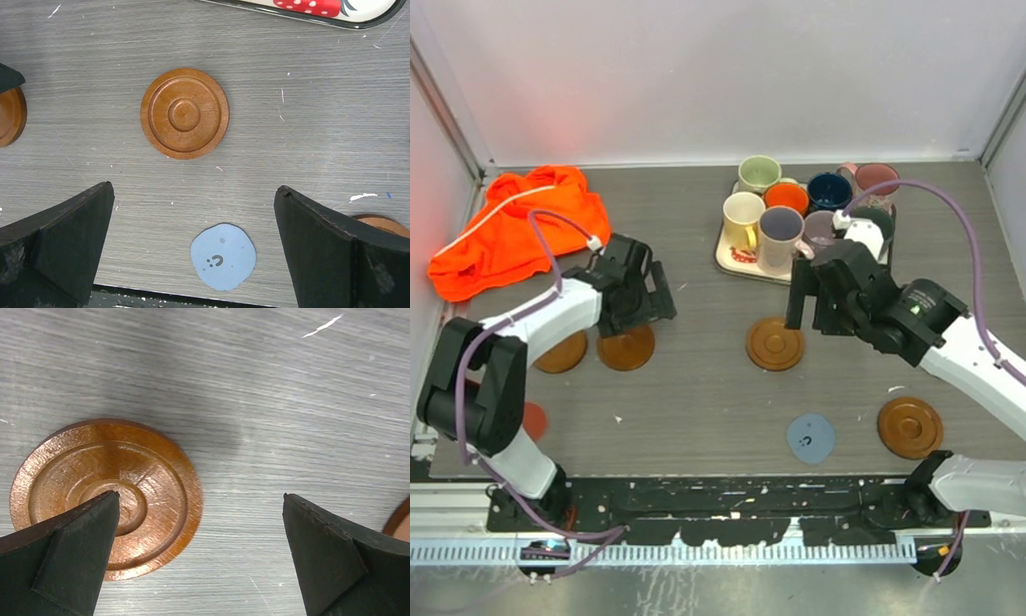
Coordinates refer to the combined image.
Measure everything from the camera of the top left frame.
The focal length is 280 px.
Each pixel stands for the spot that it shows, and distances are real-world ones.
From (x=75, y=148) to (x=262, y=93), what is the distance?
255mm

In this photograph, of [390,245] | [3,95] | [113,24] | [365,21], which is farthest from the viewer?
[3,95]

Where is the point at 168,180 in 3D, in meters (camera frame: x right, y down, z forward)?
(-0.047, 0.034, 0.357)

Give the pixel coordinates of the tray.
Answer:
[339,9]

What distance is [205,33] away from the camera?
33.1 cm

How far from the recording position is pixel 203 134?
0.335 meters

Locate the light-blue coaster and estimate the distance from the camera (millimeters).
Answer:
(223, 257), 354 millimeters

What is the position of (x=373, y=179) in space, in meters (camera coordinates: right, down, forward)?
(0.193, 0.029, 0.320)

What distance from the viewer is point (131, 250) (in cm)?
37.5

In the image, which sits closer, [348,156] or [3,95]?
[348,156]

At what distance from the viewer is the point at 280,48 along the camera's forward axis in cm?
32.1

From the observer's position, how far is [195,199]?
35.4 cm

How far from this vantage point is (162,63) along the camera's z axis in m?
0.342

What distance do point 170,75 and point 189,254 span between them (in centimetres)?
22.9

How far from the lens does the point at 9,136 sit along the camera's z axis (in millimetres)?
374

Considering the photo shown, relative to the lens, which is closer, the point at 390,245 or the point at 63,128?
the point at 390,245

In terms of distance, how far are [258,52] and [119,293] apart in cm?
37.0

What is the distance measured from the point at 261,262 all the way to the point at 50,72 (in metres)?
0.372

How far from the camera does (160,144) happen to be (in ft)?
1.124
